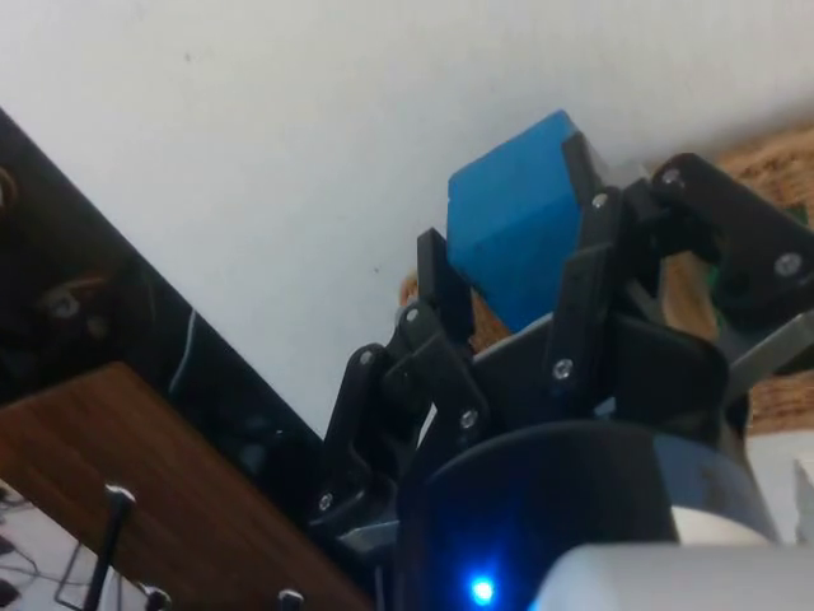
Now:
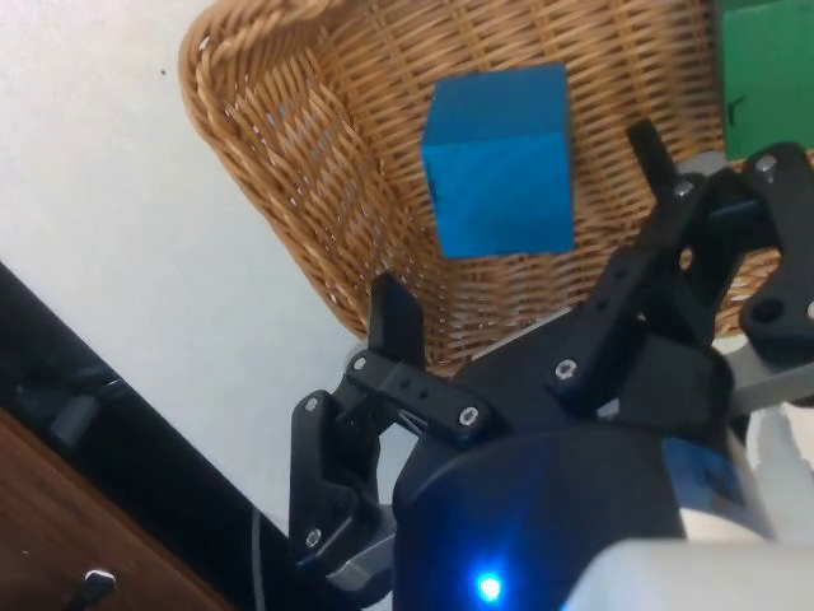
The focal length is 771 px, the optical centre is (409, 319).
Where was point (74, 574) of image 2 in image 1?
[271, 593]
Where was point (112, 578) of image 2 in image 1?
[300, 598]
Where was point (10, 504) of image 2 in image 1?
[228, 536]
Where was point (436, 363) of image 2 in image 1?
hidden
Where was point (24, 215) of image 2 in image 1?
[275, 345]
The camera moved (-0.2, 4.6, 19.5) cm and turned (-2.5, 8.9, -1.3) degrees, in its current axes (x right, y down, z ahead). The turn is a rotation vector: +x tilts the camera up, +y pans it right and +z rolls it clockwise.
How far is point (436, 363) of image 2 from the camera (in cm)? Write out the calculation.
Same point in image 1: hidden, so can't triangulate
Depth ≈ 35.8 cm
